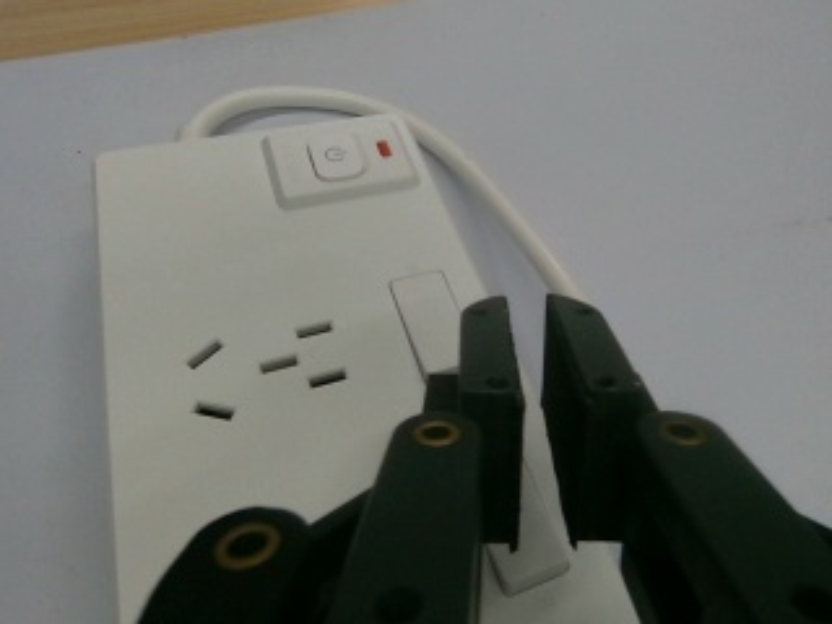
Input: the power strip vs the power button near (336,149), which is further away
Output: The power button
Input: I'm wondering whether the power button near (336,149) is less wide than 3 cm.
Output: Yes
